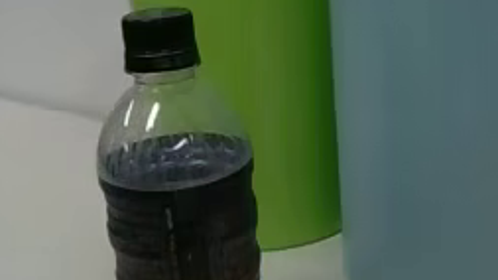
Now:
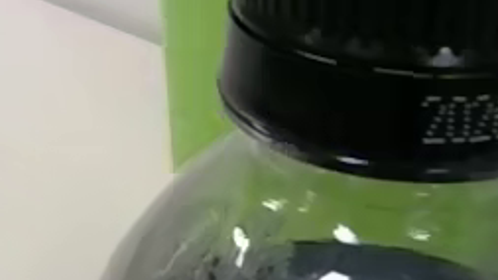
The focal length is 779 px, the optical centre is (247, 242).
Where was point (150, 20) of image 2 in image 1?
hidden
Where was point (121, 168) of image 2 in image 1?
hidden
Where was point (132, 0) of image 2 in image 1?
hidden
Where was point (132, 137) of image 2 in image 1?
hidden
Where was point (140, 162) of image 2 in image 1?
hidden
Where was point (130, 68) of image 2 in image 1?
hidden
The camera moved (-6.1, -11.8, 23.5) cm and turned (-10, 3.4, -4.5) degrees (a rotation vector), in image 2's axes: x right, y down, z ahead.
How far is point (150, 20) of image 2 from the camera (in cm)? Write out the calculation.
Match in image 1: hidden, so can't triangulate
Depth ≈ 48.7 cm
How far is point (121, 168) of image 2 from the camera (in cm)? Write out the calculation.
Match in image 1: hidden, so can't triangulate
Depth ≈ 36.6 cm
